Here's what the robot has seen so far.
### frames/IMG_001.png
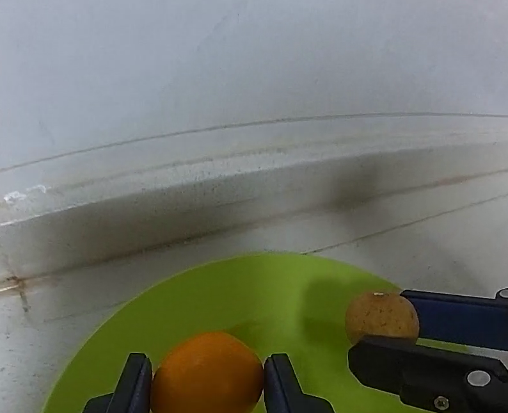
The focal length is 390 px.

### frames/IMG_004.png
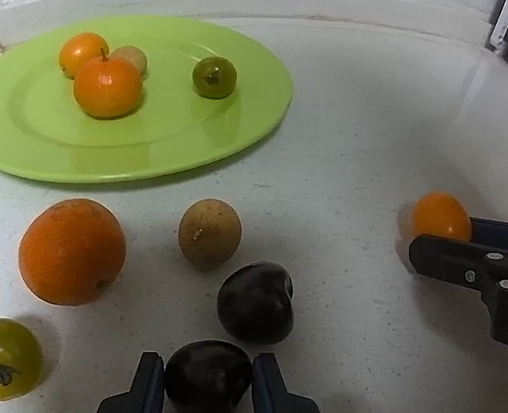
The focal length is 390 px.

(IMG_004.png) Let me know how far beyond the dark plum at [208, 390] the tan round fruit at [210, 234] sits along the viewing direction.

The tan round fruit at [210, 234] is 4.4 centimetres farther back.

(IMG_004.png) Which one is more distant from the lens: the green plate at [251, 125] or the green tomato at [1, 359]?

The green plate.

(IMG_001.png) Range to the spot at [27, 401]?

13.6 centimetres, roughly.

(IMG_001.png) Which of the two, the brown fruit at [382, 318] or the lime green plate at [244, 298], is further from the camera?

It would be the lime green plate.

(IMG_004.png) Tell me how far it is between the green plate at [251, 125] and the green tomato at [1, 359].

Approximately 16.6 centimetres.

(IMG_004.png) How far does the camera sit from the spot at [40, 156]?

Somewhere near 17.5 centimetres.

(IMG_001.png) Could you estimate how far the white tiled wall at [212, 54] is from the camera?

16.2 centimetres from the camera.

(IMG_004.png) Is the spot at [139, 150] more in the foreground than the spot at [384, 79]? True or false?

True.

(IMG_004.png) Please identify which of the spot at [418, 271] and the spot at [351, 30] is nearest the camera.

The spot at [418, 271] is nearer.

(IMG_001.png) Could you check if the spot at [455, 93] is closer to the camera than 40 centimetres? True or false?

True.

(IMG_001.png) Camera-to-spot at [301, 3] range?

16.2 centimetres.

